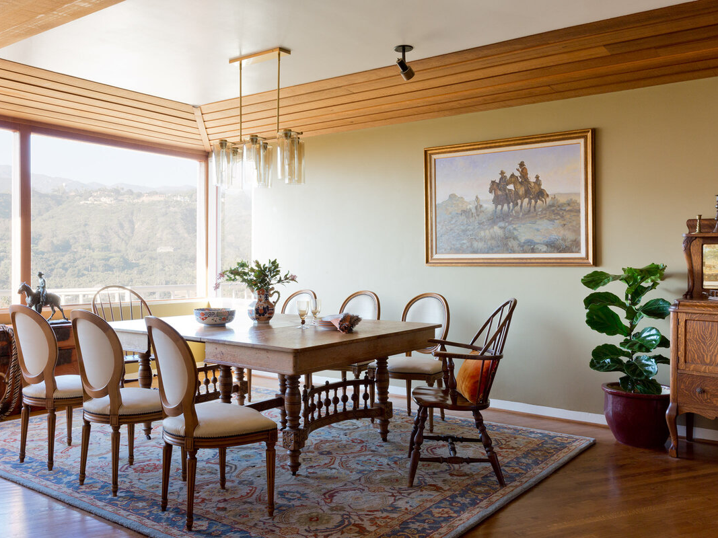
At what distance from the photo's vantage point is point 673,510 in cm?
304

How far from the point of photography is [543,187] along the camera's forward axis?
4934 millimetres

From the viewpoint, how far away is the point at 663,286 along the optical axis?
445 cm

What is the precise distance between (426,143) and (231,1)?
8.40ft

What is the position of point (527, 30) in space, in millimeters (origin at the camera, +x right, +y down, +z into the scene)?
(1057, -1494, 3847)

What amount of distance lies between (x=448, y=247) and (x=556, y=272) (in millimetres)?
979

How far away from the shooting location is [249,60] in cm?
436

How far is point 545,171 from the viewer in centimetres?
492

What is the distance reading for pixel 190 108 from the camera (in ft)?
19.2

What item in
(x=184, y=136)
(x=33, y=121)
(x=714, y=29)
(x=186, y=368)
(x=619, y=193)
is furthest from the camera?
(x=184, y=136)

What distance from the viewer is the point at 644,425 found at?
4.02 metres

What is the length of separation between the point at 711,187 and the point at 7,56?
4.98 m

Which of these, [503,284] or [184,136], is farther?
[184,136]

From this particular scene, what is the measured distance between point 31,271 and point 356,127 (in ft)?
10.9

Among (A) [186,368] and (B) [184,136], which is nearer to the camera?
(A) [186,368]

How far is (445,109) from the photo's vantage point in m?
5.29

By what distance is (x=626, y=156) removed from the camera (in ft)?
15.1

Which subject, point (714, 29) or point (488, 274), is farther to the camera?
point (488, 274)

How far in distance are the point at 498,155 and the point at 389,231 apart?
50.3 inches

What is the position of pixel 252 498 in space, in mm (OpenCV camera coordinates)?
(-553, 1187, 3160)

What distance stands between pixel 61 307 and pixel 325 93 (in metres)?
2.99

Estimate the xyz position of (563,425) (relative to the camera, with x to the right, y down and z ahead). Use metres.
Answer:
(1.56, 1.19, 4.68)

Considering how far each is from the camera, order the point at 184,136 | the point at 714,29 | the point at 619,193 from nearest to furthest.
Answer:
1. the point at 714,29
2. the point at 619,193
3. the point at 184,136
